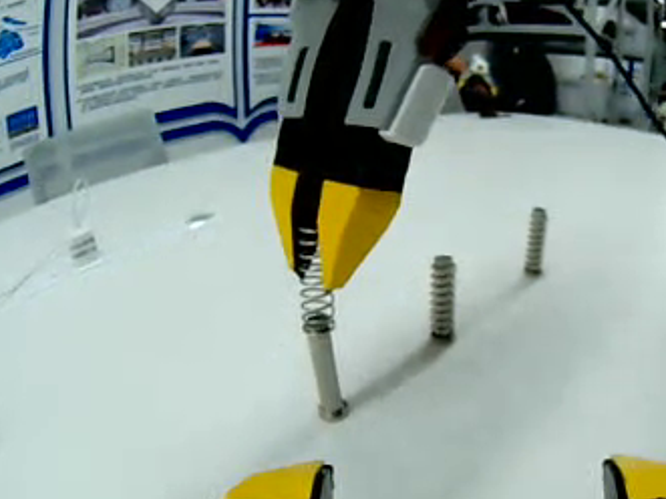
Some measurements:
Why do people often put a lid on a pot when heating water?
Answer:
A lid keeps the heat in, so the water boils sooner.
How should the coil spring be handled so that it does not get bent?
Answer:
Grip it gently and keep it upright
What is the distance between the point at <524, 306> and the point at <467, 264>, measured point to point in mm? Digits only.
Answer:
82
i need the depth for the point at <495, 151>
(Unit: mm) Digits only.
Answer:
836
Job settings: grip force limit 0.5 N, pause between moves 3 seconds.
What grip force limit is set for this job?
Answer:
The grip force limit is 0.5 N.
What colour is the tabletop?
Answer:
White
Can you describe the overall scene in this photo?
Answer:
A robot gripper holds a coil spring at the top of an upright post on a white table. Two more posts with springs around them stand to the right. Printed posters and some equipment are visible in the background.
Camera-to-pin at <326, 373> range in mm? Digits only.
Answer:
200
